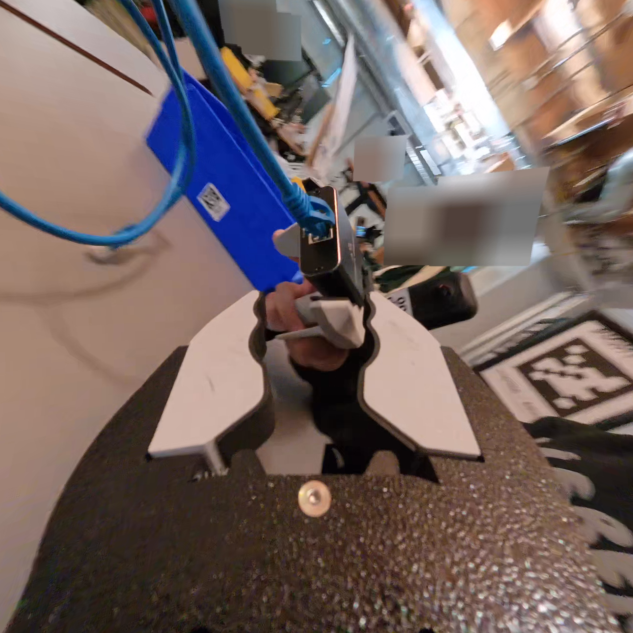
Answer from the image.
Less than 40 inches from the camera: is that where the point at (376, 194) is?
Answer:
No.
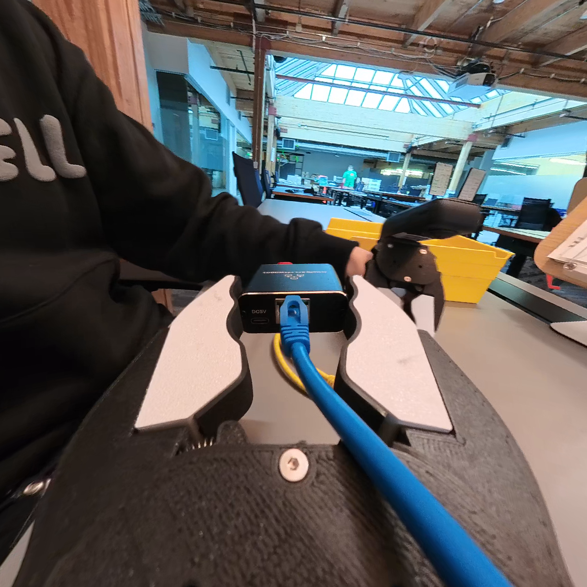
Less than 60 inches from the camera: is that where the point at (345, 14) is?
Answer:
No.
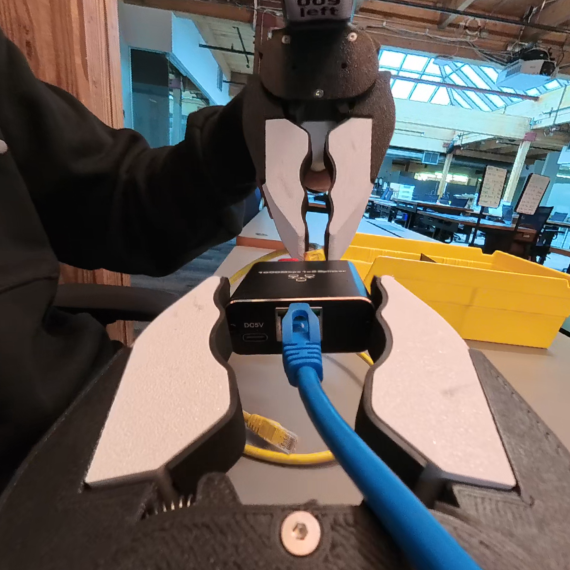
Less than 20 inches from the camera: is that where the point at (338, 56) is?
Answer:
Yes.
